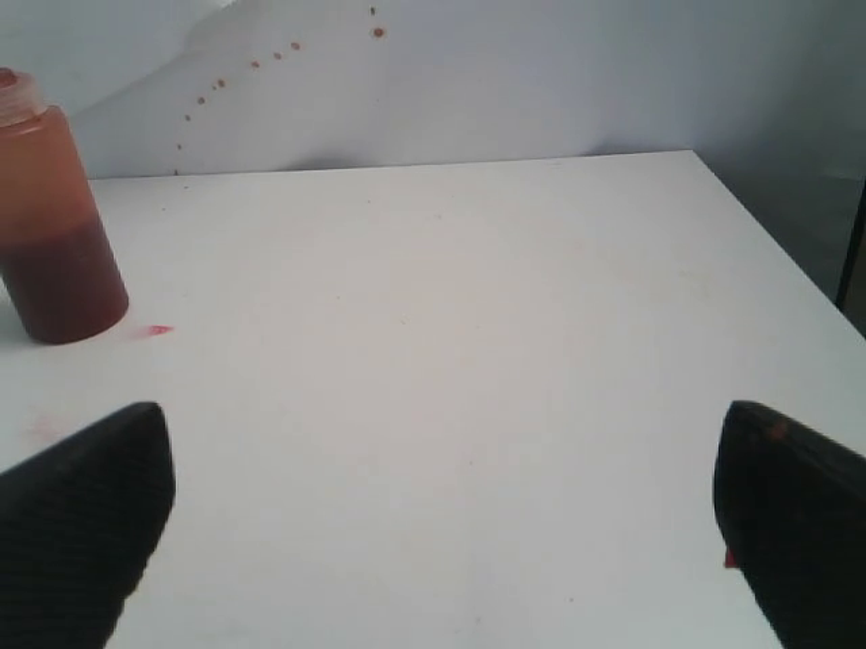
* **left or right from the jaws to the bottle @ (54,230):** Left.
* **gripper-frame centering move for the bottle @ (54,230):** Left by 238 mm, down by 36 mm.
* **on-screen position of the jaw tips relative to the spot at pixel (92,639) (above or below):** Above.
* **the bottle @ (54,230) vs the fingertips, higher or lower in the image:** Higher.
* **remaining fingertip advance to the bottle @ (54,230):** 318 mm.
